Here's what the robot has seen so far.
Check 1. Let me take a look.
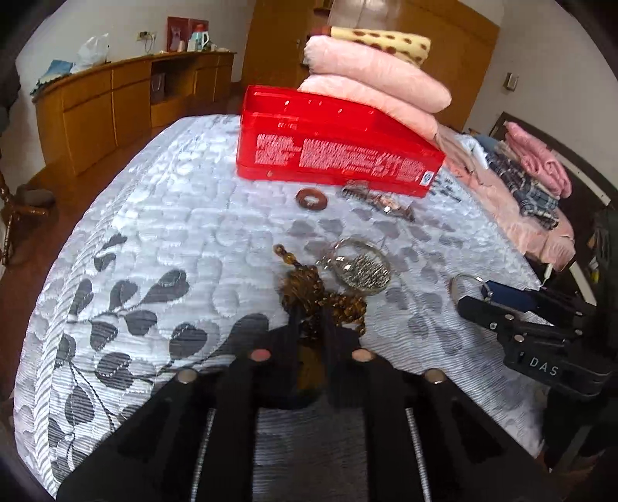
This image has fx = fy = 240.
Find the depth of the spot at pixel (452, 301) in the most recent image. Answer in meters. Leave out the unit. 0.172
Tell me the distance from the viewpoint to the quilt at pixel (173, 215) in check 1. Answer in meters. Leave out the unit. 0.170
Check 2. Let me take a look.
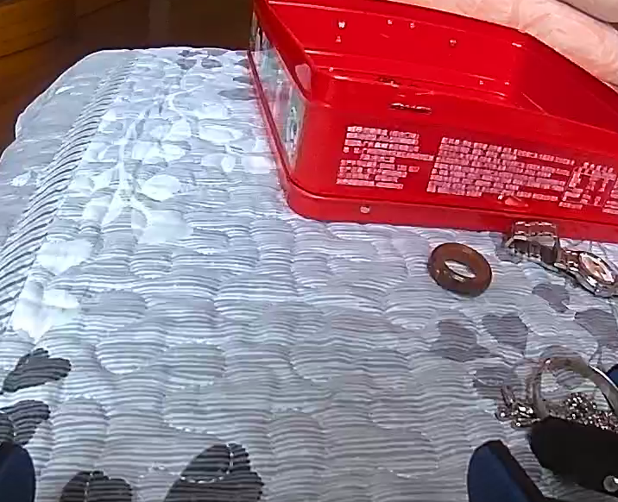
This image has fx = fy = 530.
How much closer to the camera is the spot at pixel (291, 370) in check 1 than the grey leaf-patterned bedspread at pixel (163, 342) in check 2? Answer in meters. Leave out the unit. 0.097
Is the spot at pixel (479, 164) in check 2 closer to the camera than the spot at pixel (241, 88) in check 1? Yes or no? yes
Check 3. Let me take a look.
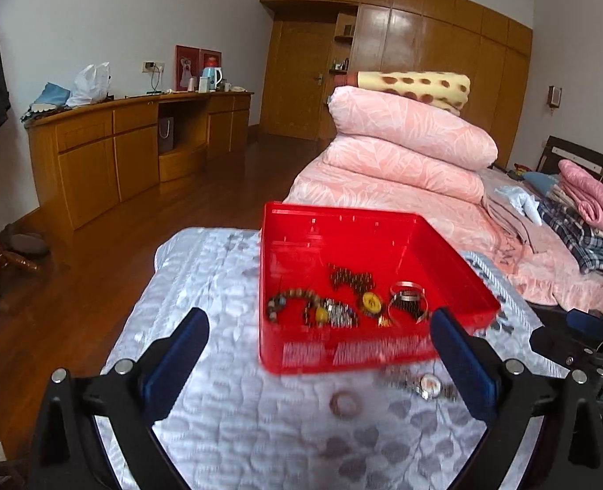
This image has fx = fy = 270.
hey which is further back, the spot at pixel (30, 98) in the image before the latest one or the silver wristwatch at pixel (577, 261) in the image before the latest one spot at pixel (30, 98) in the image before the latest one
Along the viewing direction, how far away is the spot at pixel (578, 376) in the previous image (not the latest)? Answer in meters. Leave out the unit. 0.196
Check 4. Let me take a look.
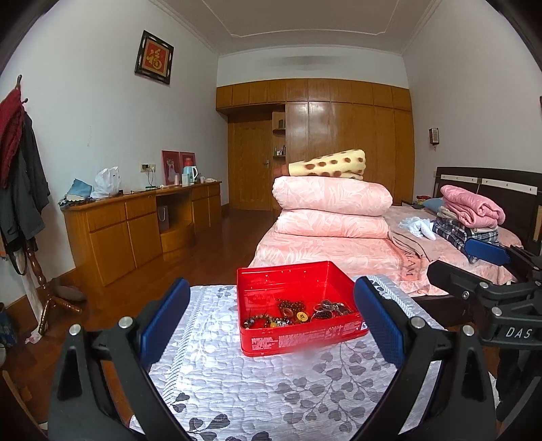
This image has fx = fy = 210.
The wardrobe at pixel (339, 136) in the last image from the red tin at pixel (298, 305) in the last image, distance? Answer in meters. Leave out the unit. 3.429
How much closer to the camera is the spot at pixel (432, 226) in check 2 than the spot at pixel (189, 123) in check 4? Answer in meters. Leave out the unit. 2.537
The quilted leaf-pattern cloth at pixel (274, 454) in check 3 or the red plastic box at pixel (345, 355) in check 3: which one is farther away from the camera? red plastic box
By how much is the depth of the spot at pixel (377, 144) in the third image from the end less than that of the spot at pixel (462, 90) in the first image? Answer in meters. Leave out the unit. 2.086
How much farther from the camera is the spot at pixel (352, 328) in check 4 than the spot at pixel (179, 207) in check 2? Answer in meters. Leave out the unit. 0.090
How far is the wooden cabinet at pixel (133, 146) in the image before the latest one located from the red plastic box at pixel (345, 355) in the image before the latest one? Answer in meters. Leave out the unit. 1.677
